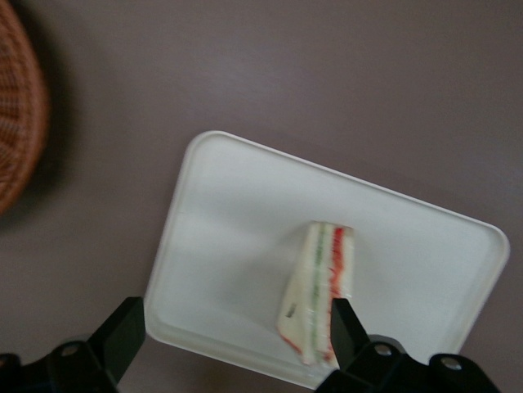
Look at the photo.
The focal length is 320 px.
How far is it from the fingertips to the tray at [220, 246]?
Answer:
Around 216 millimetres to the tray at [220, 246].
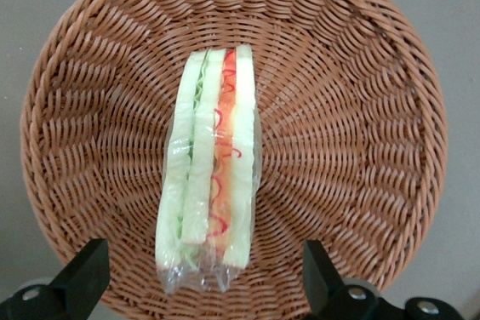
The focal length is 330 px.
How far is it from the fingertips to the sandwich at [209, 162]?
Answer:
Around 43 millimetres to the sandwich at [209, 162].
